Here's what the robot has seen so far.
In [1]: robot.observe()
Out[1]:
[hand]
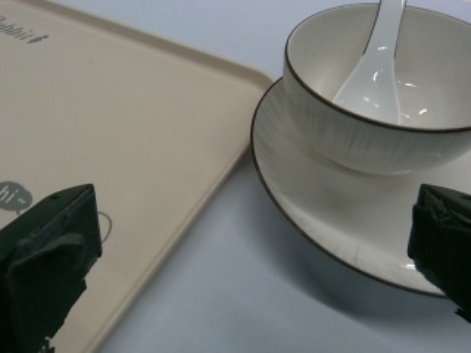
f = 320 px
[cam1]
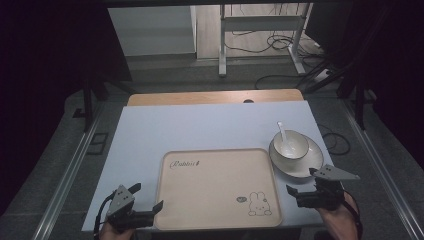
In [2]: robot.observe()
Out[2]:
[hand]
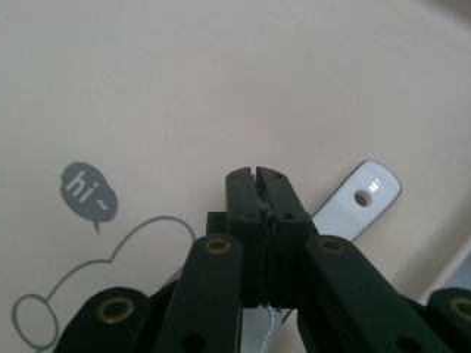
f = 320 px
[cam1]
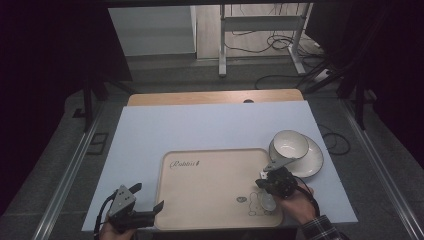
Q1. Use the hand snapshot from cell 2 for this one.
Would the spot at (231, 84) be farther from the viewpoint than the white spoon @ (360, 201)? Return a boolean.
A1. true

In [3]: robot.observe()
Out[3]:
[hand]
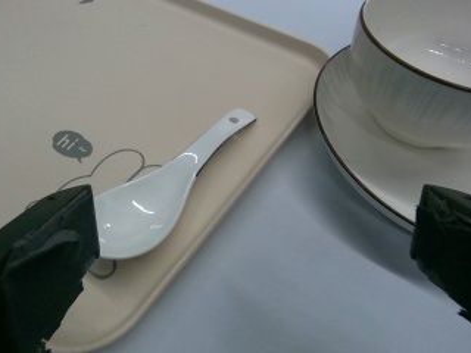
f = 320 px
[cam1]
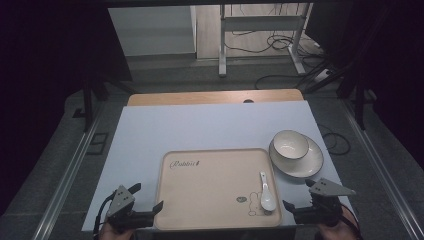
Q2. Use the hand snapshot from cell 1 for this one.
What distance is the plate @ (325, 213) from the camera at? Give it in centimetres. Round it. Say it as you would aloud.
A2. nineteen centimetres

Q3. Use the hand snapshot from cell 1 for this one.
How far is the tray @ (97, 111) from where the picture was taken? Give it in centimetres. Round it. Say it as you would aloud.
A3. twenty-five centimetres

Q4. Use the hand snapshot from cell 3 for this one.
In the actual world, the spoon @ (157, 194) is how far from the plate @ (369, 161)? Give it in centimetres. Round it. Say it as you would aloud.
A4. thirteen centimetres

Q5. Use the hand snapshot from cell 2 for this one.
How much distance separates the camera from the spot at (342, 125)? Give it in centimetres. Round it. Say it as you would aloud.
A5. fourteen centimetres

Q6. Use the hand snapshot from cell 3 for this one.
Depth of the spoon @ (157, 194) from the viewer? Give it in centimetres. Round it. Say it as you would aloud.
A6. eighteen centimetres

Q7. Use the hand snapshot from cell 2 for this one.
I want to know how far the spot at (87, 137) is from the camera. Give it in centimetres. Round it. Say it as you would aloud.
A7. fourteen centimetres

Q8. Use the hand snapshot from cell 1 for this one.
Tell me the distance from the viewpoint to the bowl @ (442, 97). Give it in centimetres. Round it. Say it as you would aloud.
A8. twenty centimetres

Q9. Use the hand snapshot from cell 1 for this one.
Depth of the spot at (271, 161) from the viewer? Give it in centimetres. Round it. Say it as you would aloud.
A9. twenty centimetres

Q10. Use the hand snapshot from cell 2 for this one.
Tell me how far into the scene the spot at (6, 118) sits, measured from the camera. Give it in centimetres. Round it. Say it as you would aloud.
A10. fifteen centimetres

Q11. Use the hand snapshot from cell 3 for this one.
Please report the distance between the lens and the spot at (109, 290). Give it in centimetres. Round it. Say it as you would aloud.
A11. fifteen centimetres

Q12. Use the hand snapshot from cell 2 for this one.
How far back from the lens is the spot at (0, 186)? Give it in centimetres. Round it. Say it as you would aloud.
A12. fourteen centimetres

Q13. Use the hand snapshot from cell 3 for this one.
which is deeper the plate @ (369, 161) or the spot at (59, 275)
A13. the plate @ (369, 161)

